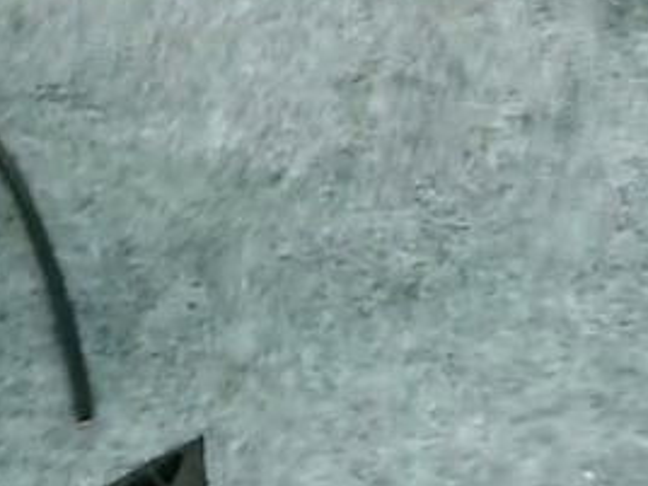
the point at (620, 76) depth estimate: 8 inches
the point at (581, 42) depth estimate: 8 inches
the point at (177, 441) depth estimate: 8 inches
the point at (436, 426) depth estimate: 7 inches
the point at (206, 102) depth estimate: 8 inches
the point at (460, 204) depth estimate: 8 inches
